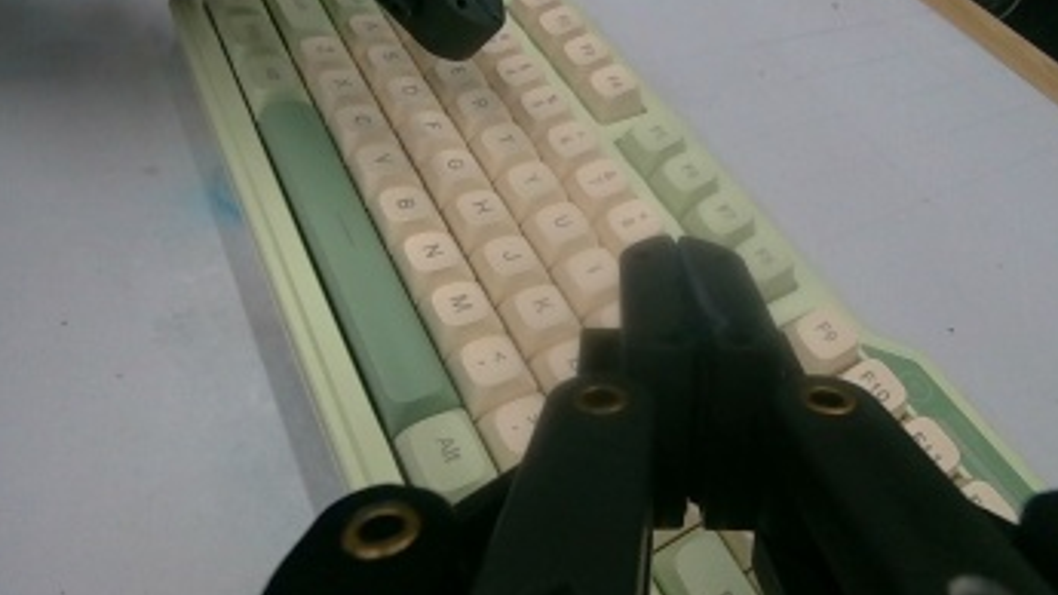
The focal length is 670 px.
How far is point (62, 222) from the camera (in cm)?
19.5
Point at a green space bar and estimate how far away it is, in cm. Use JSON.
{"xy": [403, 372], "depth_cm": 15.9}
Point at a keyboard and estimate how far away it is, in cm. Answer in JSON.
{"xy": [452, 185], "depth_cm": 19.7}
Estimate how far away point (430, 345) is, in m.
0.168
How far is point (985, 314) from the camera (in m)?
0.257
